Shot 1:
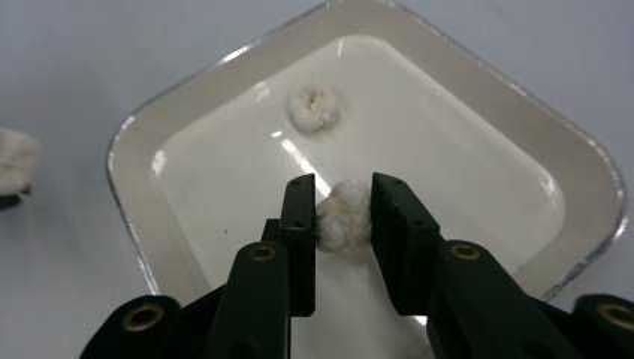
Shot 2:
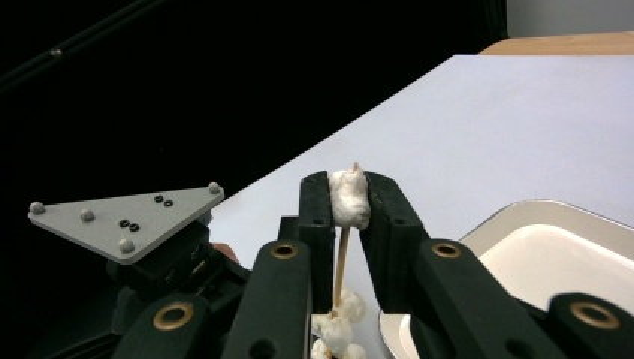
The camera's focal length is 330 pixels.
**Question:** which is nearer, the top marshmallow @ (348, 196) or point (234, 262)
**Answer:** top marshmallow @ (348, 196)

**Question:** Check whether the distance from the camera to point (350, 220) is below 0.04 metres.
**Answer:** nope

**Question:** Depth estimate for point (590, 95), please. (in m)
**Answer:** 0.310

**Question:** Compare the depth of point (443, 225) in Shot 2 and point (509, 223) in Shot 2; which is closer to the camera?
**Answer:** point (509, 223) in Shot 2

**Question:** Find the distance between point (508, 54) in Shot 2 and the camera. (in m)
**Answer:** 0.506

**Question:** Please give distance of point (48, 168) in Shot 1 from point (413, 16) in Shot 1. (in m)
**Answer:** 0.186

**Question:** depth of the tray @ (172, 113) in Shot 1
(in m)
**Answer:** 0.147

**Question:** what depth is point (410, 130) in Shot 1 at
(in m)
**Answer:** 0.138

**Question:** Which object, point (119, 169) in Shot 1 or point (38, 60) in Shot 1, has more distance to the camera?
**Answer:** point (38, 60) in Shot 1

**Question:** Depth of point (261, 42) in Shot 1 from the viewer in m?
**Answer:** 0.151

